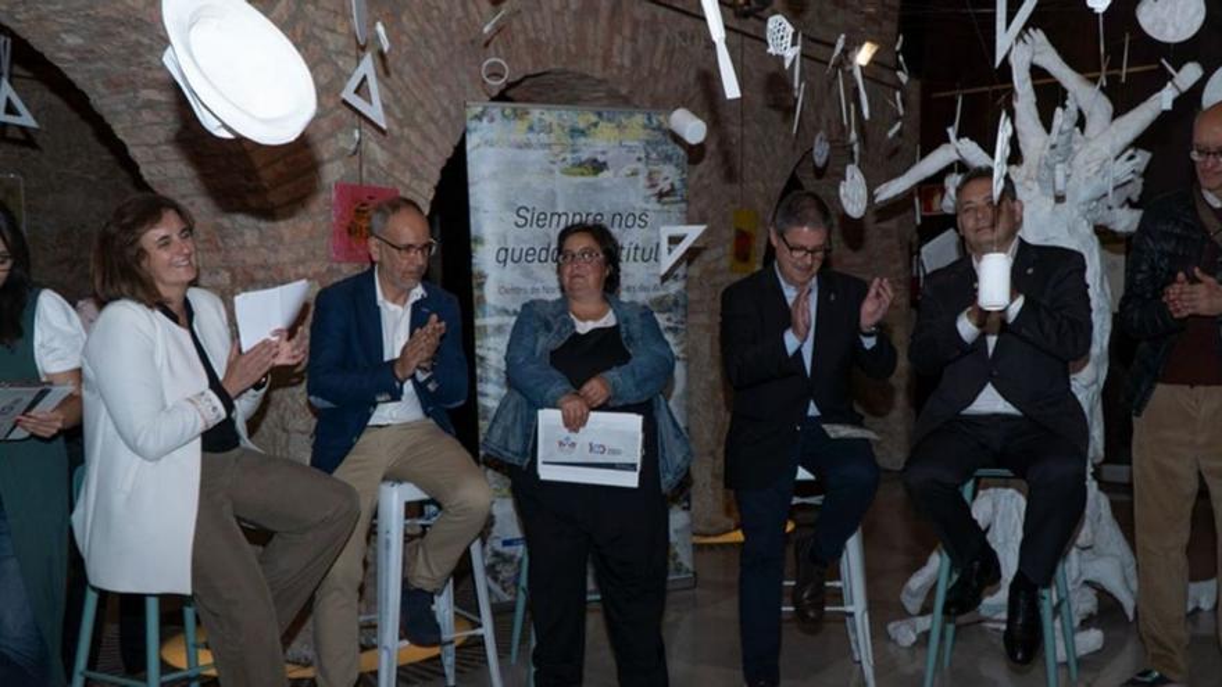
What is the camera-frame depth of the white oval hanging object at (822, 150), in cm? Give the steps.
Edge pixels: (822, 131), (819, 169)
True size across the line of sight ≈ 22.1 cm
Size in the image = √((822 - 819)² + (169 - 131)²) = 38 px
Focal length ≈ 1190 px
Depth = focal length · true size / size in the image = 1190 · 22.1 / 38 = 692.1 cm
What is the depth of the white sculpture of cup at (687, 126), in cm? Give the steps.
Edge pixels: (670, 113), (705, 140)
True size across the line of sight ≈ 18.4 cm
Size in the image = √((705 - 670)² + (140 - 113)²) = 44 px
Depth = focal length · true size / size in the image = 1190 · 18.4 / 44 = 497.6 cm
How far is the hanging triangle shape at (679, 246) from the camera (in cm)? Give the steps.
Edge pixels: (706, 225), (660, 276)
True size across the line of sight ≈ 29.0 cm
Size in the image = √((706 - 660)² + (276 - 225)²) = 69 px
Depth = focal length · true size / size in the image = 1190 · 29.0 / 69 = 500.1 cm
